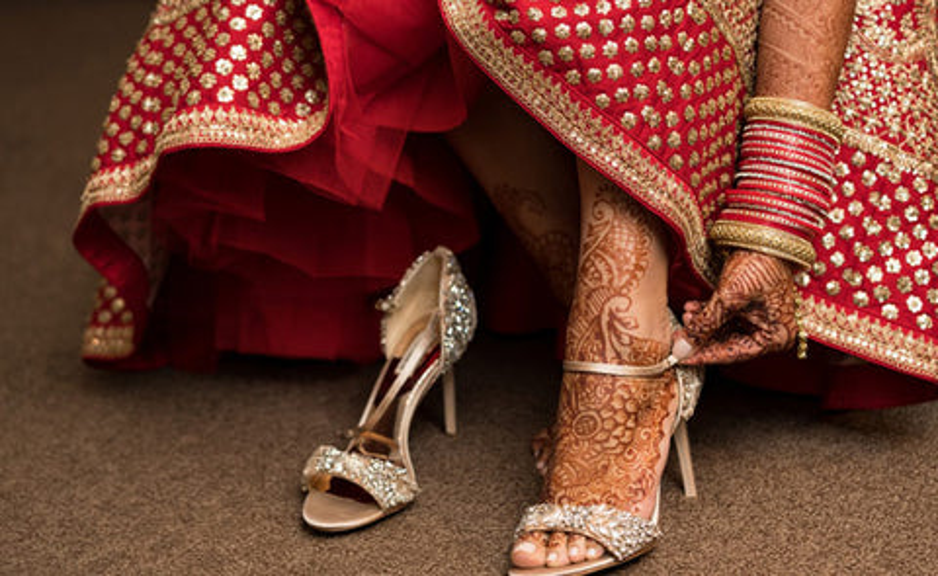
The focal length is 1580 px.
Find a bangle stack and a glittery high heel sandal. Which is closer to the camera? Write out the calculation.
Bangle stack: pixel (780, 180), depth ≈ 97.0 cm
Glittery high heel sandal: pixel (395, 399), depth ≈ 108.3 cm
Compare the depths: 97.0 < 108.3
Closer: bangle stack
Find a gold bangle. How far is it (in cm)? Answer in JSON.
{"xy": [765, 241], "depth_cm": 96.3}
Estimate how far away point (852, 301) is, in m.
1.017
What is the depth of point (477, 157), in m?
1.077
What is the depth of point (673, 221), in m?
0.961
